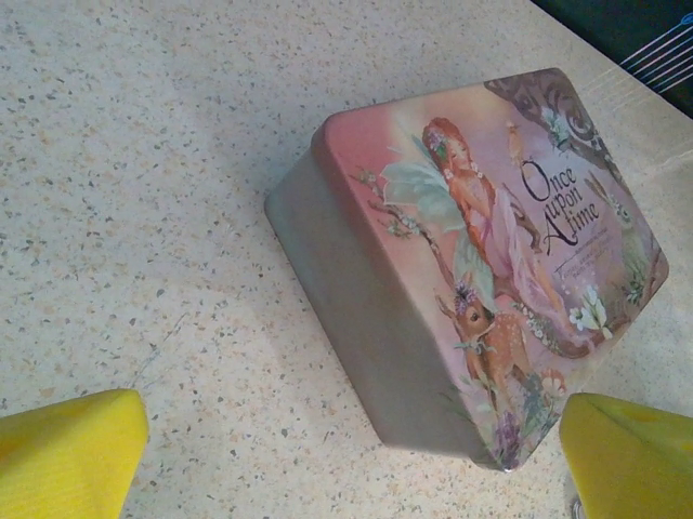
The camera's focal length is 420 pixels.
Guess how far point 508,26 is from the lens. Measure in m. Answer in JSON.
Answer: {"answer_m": 0.478}
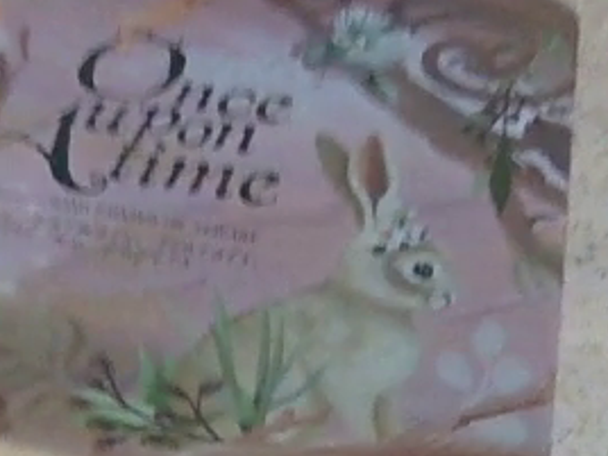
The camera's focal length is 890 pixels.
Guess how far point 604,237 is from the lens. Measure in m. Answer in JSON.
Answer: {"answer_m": 0.306}
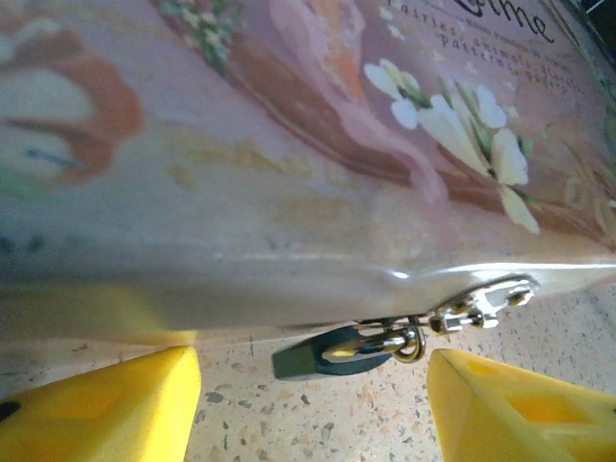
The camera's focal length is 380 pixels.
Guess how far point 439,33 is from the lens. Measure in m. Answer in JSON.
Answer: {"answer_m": 0.073}
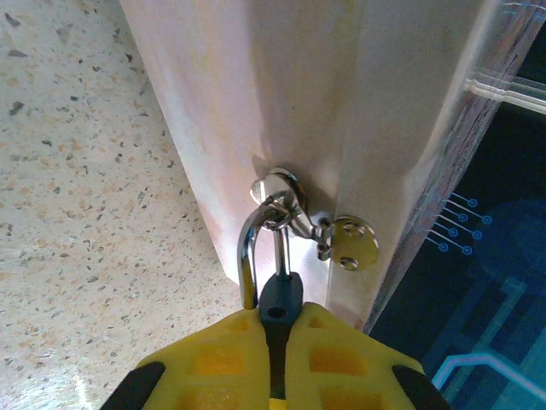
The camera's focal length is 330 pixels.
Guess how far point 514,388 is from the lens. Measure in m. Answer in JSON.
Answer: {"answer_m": 0.575}
